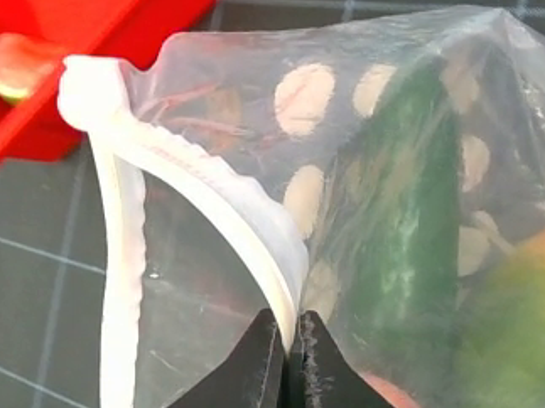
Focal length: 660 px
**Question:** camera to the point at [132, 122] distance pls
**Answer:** Relative to the camera, the point at [132, 122] sits at a depth of 0.163 m.

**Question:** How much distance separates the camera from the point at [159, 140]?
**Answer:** In camera coordinates, the point at [159, 140] has a depth of 0.153 m.

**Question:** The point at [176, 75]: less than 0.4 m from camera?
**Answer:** yes

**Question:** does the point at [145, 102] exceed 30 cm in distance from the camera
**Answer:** no

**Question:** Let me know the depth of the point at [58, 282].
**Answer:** Along the camera's viewing axis, the point at [58, 282] is 0.542 m out.

